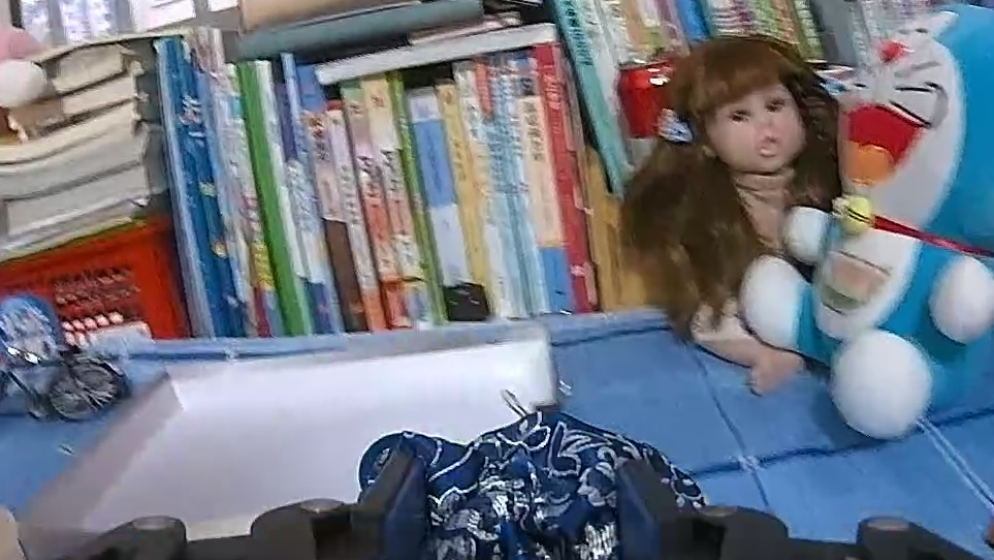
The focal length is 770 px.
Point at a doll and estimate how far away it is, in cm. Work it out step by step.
Location: (747, 130)
Endpoints: (699, 343), (766, 38)
Span in pixels = √((766 - 699)² + (343 - 38)²) = 312 px
Physical span ≈ 22.1 cm
Distance = focal length × physical span / span in pixels = 770 × 22.1 / 312 = 54.5 cm
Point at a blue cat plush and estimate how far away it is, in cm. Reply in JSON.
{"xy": [954, 130], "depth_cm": 34.0}
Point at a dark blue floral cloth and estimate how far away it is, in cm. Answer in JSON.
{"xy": [524, 503], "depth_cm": 12.8}
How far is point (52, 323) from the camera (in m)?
0.642
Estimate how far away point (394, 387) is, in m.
0.539
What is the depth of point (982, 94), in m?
0.330
